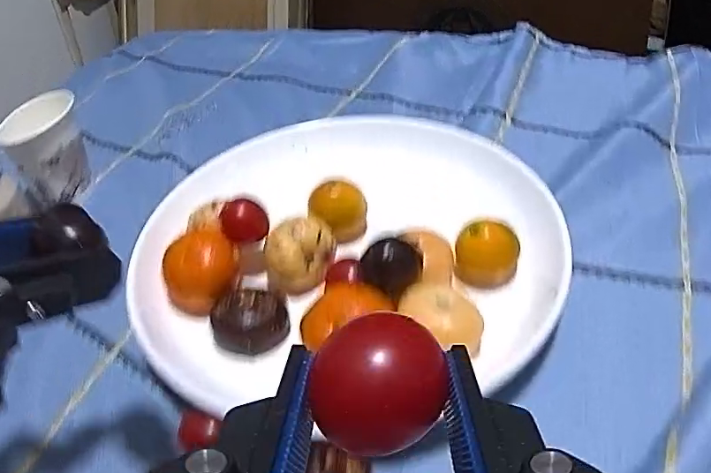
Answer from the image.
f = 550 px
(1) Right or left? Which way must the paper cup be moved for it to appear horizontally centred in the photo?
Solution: right
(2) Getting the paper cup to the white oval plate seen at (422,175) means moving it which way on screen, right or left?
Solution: right
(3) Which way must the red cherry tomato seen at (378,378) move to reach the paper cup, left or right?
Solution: left
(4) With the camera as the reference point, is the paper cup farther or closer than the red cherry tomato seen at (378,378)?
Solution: farther
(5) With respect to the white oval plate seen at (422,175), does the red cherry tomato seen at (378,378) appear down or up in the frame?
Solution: down
